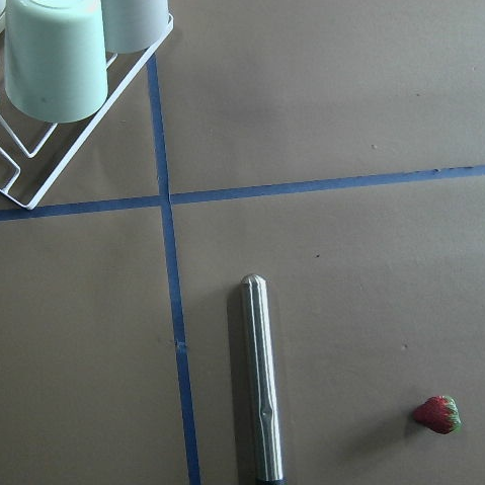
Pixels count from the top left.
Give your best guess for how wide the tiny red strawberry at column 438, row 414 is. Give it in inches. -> 1.5 in
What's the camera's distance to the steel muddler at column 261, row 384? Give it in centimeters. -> 40.6 cm
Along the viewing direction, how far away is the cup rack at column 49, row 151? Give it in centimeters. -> 43.2 cm
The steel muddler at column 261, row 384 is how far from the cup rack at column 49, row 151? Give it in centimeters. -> 28.2 cm
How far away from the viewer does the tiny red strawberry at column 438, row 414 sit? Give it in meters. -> 0.402 m
